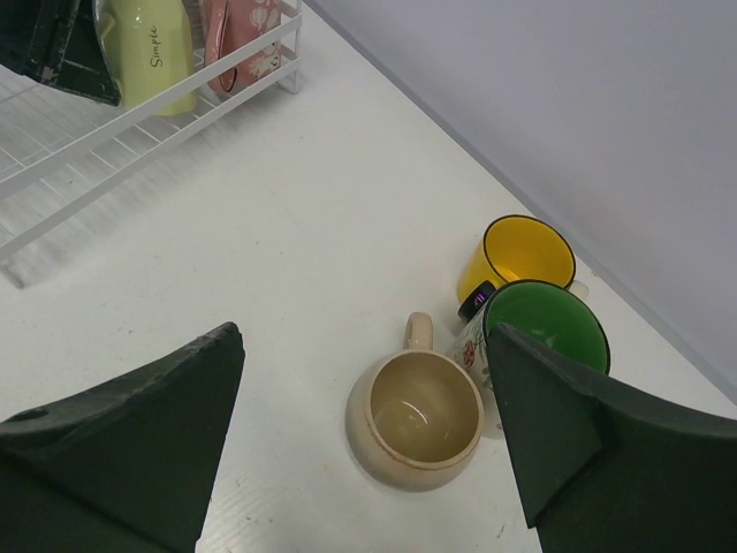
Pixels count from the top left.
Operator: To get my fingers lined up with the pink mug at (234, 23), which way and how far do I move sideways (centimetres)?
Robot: Estimate: 14.0 centimetres to the left.
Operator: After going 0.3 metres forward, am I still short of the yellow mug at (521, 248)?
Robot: No.
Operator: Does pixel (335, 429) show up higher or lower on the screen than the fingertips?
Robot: In the picture, pixel (335, 429) appears lower than the fingertips.
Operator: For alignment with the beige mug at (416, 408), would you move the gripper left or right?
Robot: That's right.
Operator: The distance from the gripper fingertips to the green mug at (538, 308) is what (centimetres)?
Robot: 26.9 centimetres from the fingertips.
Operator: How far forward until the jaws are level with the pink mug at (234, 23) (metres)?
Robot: About 0.414 metres, forward only.
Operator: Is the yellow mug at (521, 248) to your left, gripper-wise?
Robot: No.
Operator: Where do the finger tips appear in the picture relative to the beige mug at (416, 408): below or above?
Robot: In the picture, the finger tips are above the beige mug at (416, 408).
